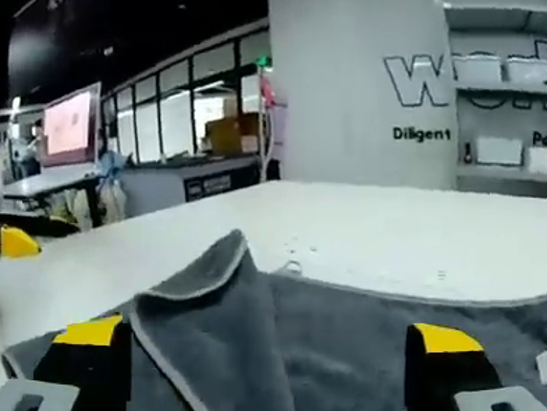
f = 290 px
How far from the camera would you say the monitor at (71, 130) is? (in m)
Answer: Estimated at 0.716 metres.
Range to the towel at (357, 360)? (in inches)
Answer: Around 8.2 inches.
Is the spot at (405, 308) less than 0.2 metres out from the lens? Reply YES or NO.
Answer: NO
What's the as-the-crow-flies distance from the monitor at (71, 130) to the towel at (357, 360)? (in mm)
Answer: 912 millimetres or so.
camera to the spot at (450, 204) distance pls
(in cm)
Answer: Its depth is about 65.6 centimetres.
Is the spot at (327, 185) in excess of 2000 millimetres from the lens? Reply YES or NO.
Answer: NO
